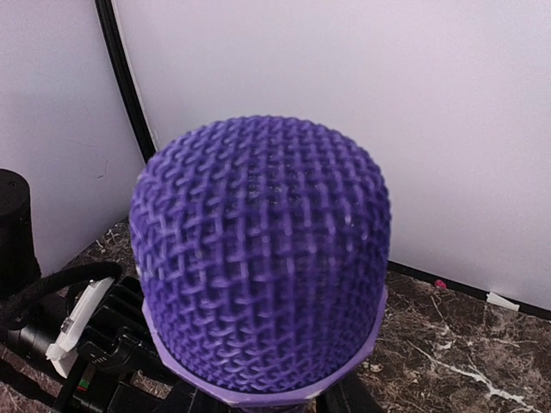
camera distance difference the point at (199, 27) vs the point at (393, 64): 12.9 cm
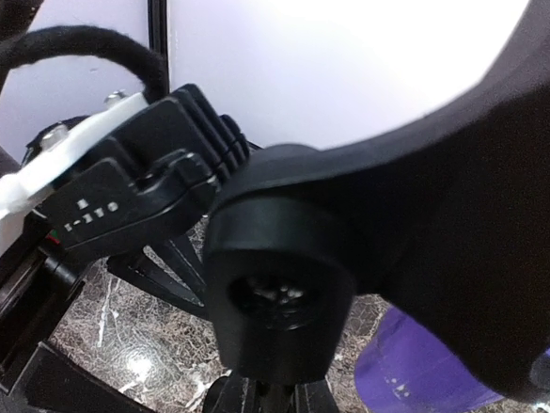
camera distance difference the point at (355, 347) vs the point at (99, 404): 22.2 cm
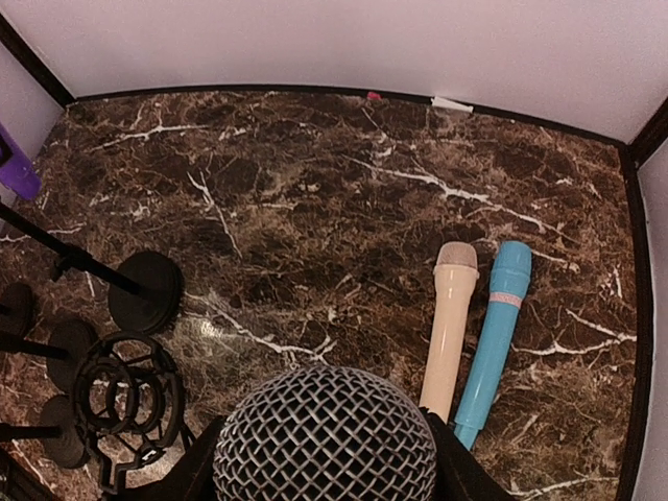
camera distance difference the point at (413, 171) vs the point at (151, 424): 24.7 cm
